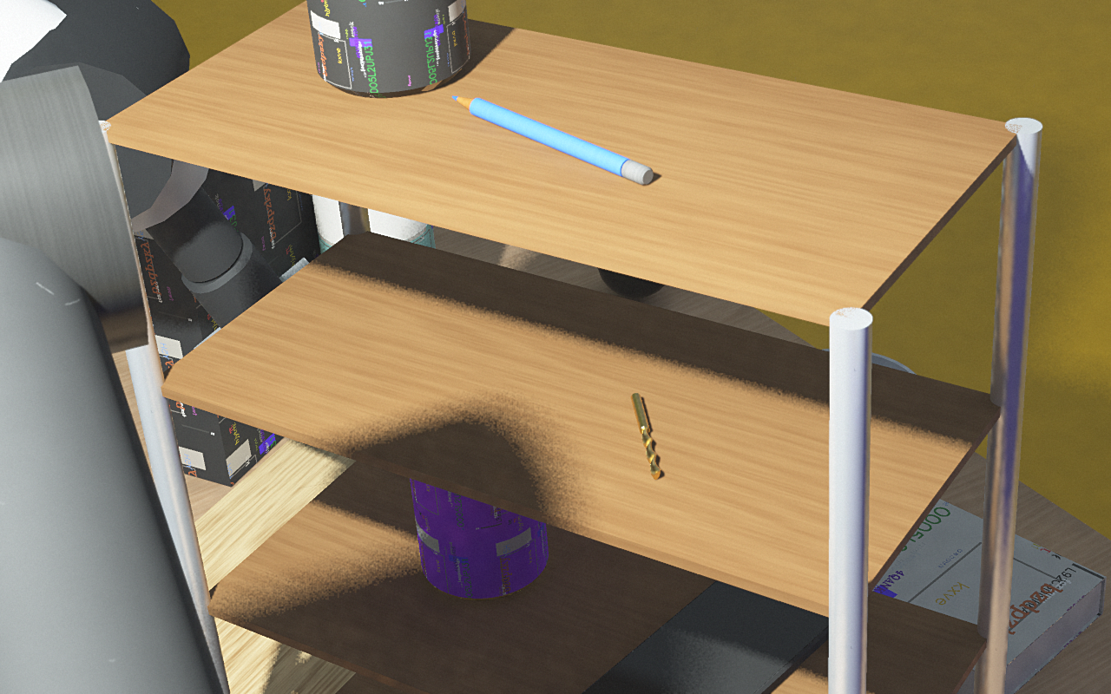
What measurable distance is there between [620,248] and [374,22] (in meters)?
0.199

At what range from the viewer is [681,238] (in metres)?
0.866

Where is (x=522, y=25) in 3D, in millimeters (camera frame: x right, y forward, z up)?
(-68, 4085, 652)

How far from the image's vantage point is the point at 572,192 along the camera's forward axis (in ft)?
2.979

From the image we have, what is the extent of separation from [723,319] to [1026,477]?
1.151 metres

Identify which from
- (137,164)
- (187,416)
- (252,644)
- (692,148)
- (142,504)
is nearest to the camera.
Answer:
(142,504)

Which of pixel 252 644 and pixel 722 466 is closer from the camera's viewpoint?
pixel 722 466

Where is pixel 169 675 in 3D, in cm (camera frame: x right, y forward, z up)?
(-10.4, 54.3, -8.9)

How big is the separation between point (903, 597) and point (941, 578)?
0.032 meters

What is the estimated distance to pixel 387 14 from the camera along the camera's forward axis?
0.974m

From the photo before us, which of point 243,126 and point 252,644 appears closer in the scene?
point 243,126

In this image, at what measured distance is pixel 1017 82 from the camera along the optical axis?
3707 mm

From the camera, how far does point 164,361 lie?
1.492 m

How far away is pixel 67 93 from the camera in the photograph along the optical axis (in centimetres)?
65.3

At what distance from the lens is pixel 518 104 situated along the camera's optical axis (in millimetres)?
988

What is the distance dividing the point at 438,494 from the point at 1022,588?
43.4 cm

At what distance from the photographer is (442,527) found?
112.0 cm
